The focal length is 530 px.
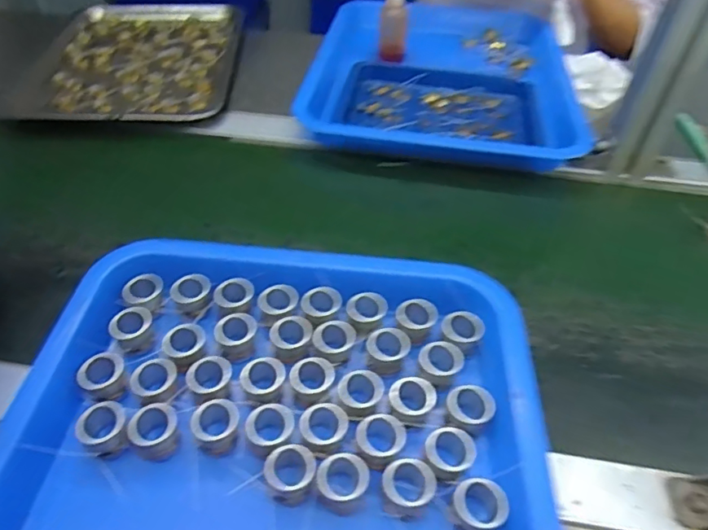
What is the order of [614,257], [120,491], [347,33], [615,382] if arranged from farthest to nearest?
[347,33] > [614,257] > [615,382] > [120,491]

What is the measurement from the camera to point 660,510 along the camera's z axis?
315mm

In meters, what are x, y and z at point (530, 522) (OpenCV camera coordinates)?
(0.087, 0.127, 0.277)

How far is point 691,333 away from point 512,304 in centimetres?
15.0

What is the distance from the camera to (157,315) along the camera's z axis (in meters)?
0.37

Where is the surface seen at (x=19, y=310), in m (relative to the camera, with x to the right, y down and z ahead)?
(-0.256, 0.034, 0.395)

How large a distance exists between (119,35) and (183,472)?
0.62 metres

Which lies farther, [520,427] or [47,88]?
[47,88]

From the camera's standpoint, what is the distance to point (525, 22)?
0.73 m

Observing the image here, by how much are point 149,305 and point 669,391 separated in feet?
1.18

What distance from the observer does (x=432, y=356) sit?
1.146 feet

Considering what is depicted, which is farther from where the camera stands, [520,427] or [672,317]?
[672,317]

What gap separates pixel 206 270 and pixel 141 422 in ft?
0.37

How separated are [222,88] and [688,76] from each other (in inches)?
17.83

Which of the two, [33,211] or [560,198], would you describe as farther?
[560,198]

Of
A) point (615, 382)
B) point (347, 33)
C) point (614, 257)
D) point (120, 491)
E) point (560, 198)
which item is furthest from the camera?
point (347, 33)

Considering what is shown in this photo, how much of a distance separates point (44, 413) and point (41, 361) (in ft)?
0.10

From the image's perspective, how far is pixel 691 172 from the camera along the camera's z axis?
1.758ft

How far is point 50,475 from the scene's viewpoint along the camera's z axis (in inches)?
11.70

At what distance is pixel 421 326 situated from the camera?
1.201ft

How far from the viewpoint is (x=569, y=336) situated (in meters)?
0.40

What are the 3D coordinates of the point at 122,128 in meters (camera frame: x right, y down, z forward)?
(-0.228, -0.135, 0.504)

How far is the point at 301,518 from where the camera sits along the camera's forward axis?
28.7 centimetres
